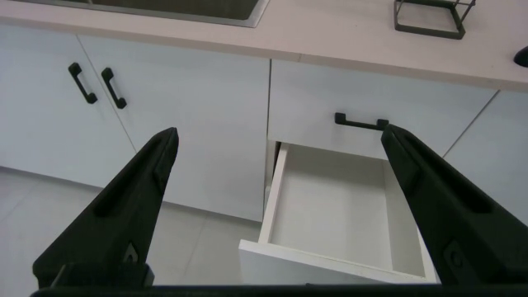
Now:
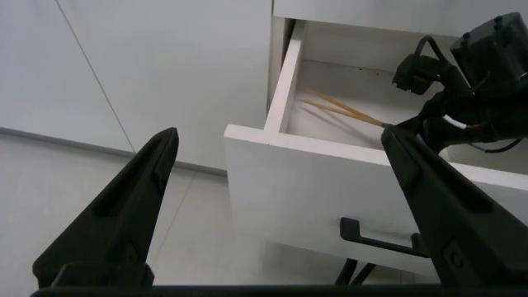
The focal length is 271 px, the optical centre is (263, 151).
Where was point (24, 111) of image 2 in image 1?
[74, 168]
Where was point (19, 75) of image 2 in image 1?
[76, 148]
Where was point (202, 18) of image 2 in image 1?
[219, 135]
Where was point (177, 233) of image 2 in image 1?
[195, 263]
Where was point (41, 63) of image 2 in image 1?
[95, 144]
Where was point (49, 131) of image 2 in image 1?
[92, 181]
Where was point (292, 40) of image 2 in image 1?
[280, 152]
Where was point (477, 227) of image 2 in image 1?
on the gripper
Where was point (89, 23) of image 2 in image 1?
[137, 128]
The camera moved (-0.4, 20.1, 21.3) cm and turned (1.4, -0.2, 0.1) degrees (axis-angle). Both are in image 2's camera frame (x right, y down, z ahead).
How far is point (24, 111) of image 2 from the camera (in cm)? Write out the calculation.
Match in image 1: (74, 168)
Lens distortion: small
Without the rotation = (74, 168) rotated by (-1.4, 0.2, -0.1) degrees = (75, 175)
Disparity in y = 175 - 111 = 64 px
Pixels from centre = 175 - 151 = 24 px
Depth = (focal length * move down - pixels from centre * move ahead) / disparity = (271 * 20.1 - 24 * 21.3) / 64 = (5447.1 - 511.2) / 64 = 4935.9 / 64 = 77.1 cm
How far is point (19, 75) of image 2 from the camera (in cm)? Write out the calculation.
Match in image 1: (76, 148)
Lens distortion: small
Without the rotation = (76, 148) rotated by (-1.4, 0.2, -0.1) degrees = (77, 155)
Disparity in y = 155 - 75 = 80 px
Pixels from centre = 155 - 151 = 4 px
Depth = (focal length * move down - pixels from centre * move ahead) / disparity = (271 * 20.1 - 4 * 21.3) / 80 = (5447.1 - 85.2) / 80 = 5361.9 / 80 = 67.0 cm
